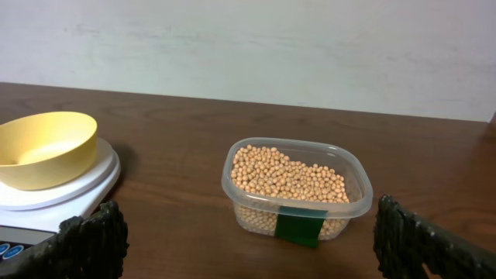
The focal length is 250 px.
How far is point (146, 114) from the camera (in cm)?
54.1
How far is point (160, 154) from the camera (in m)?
0.416
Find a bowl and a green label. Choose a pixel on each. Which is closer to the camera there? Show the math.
Bowl: pixel (43, 147), depth ≈ 32.7 cm
Green label: pixel (300, 226), depth ≈ 26.3 cm
Compare the depths: 26.3 < 32.7
Closer to the camera: green label
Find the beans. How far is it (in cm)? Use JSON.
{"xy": [289, 173], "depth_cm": 29.9}
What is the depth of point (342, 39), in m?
0.538
